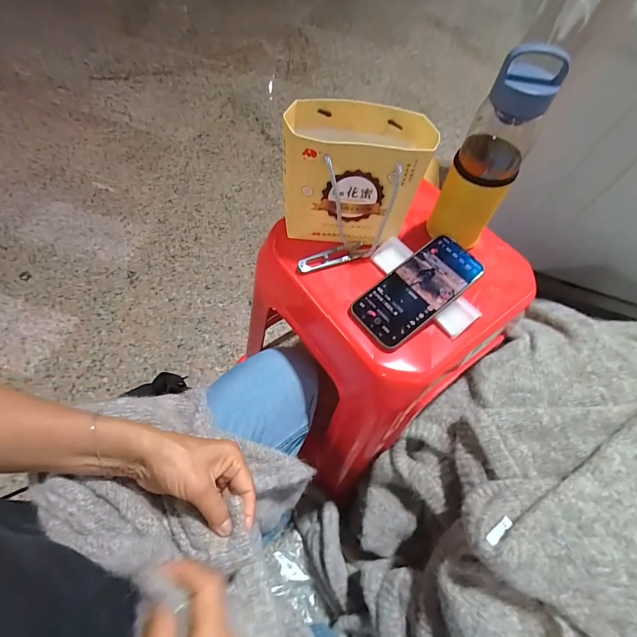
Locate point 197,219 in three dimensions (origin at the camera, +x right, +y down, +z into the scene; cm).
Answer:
(-37.4, -30.8, 112.4)

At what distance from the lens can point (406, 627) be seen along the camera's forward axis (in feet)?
1.710

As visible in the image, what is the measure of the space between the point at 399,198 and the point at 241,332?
625 mm

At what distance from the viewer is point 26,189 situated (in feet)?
3.587

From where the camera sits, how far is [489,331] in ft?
1.521

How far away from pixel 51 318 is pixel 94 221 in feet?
1.096

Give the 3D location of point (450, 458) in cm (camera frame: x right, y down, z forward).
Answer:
(19.8, 21.0, 54.4)

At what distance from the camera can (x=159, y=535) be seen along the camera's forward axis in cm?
34.3

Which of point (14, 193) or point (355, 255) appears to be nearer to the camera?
point (355, 255)

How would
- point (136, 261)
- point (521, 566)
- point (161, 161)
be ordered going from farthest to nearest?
point (161, 161)
point (136, 261)
point (521, 566)

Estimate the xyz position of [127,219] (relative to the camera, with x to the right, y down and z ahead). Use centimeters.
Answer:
(-57.4, -29.9, 109.1)

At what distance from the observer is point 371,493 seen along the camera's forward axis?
0.612 m

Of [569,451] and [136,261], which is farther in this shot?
[136,261]

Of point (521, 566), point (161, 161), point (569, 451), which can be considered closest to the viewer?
point (521, 566)

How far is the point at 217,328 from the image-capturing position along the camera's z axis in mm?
949

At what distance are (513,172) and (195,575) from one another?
50.1cm

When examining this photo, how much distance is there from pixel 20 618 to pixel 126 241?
3.317 feet

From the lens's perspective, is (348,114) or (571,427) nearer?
(348,114)

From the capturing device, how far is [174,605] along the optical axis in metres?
0.266

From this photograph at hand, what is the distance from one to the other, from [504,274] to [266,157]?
101.4cm

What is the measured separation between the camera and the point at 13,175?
110.6 centimetres

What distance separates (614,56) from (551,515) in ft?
2.040

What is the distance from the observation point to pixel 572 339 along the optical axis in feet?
1.933
